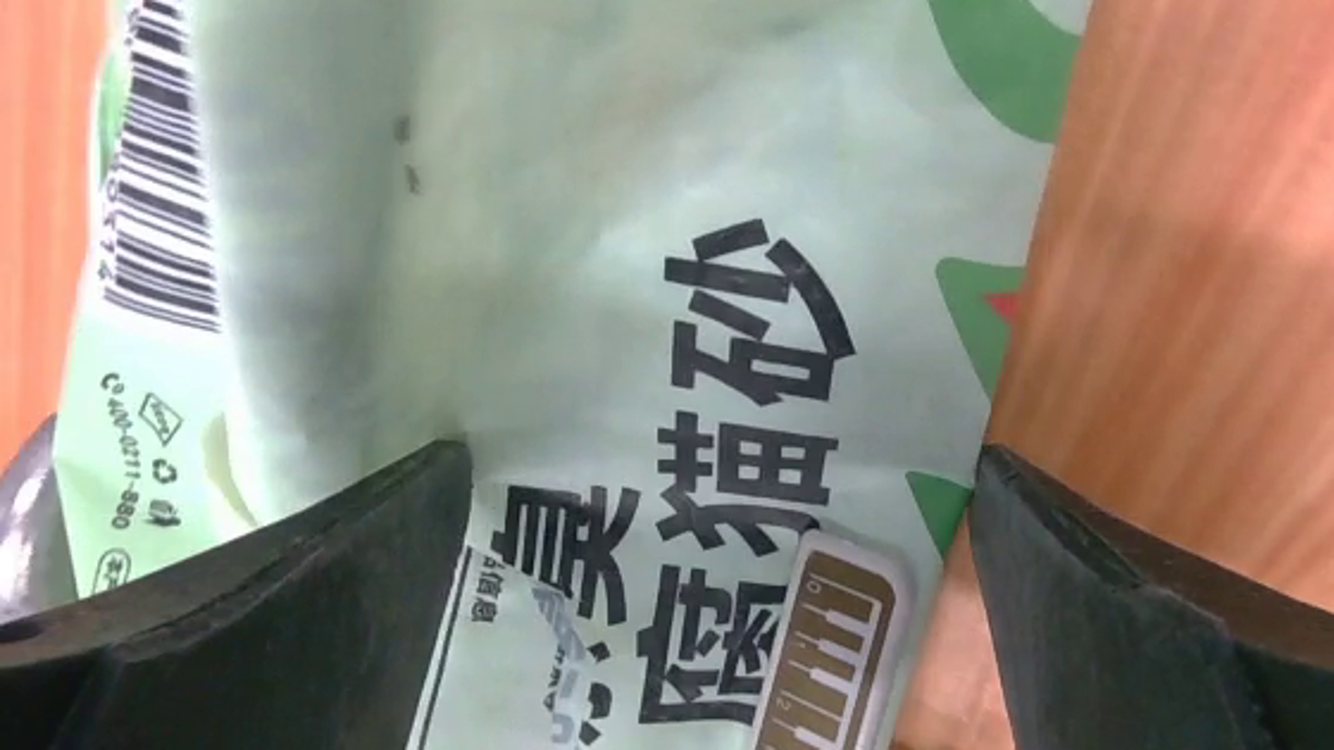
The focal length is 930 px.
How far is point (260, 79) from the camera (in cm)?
11.9
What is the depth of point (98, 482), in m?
0.16
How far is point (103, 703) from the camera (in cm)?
6.6
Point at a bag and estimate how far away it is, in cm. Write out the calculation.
Pixel: (589, 129)
Endpoints: (86, 273), (994, 383)
Span in the image = √((994 - 86)² + (383 - 273)²) = 915 px
Physical span ≈ 14.4 cm
Distance = focal length × physical span / span in the image = 930 × 14.4 / 915 = 14.6 cm
